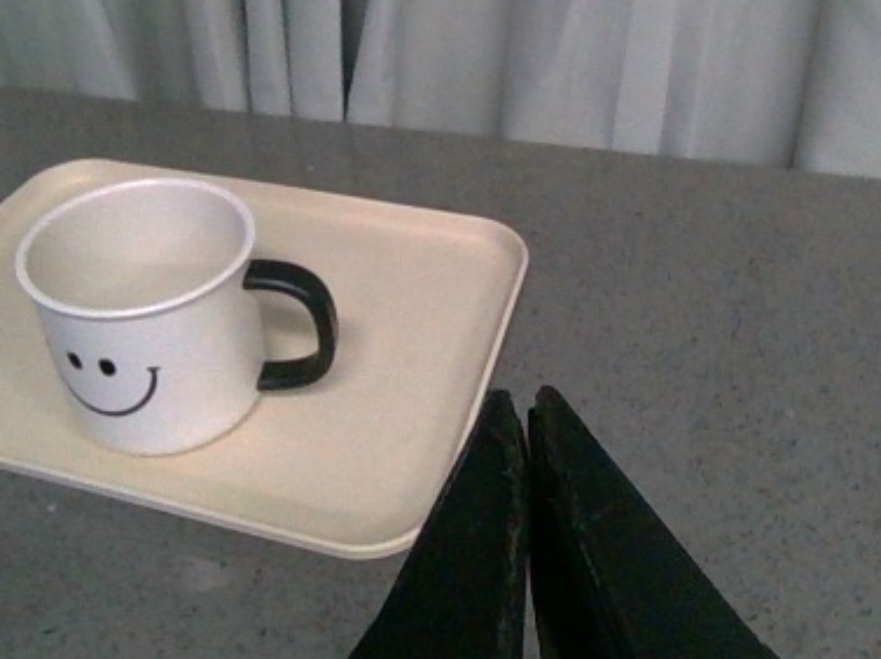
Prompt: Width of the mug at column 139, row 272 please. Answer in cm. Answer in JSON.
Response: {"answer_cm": 9.5}

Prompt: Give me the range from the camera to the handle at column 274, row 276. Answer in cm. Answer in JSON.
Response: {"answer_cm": 37.5}

